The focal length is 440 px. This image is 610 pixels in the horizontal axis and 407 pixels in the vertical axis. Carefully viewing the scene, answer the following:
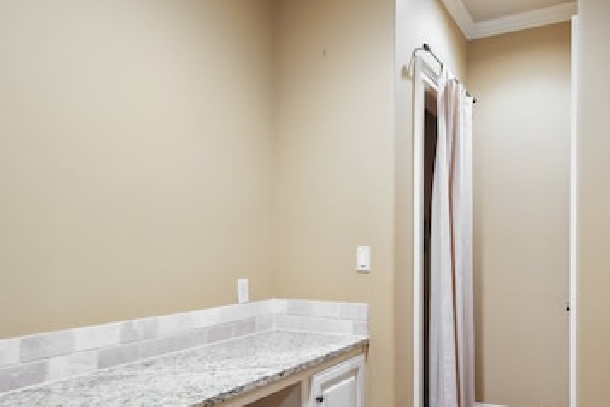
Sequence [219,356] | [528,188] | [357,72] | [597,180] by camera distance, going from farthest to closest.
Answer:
[528,188] > [357,72] > [219,356] > [597,180]

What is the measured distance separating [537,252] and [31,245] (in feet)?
9.11

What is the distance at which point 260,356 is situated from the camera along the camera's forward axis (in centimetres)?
182

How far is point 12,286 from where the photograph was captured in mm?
1523

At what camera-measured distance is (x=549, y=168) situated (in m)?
2.81

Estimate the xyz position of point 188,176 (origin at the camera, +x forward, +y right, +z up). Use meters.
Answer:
(2.07, -0.48, 0.10)

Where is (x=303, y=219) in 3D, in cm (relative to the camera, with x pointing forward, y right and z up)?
(238, 1, -10)

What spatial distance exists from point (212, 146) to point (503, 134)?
6.75ft

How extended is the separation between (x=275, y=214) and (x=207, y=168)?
19.2 inches

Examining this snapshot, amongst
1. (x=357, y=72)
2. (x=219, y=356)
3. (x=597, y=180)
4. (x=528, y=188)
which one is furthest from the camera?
(x=528, y=188)

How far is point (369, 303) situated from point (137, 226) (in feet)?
3.49

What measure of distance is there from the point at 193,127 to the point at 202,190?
11.0 inches

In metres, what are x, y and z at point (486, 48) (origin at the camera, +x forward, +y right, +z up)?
(3.19, 1.37, 1.15)

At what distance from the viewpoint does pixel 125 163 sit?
1.85 metres

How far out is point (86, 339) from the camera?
5.48ft

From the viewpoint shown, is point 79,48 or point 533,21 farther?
point 533,21

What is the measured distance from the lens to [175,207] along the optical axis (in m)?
2.00

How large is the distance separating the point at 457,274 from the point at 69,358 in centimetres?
194

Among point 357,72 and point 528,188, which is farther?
point 528,188

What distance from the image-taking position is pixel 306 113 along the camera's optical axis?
7.99ft

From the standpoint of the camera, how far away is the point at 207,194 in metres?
2.14

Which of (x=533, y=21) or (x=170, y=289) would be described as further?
(x=533, y=21)

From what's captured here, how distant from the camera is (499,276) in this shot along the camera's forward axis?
9.70ft
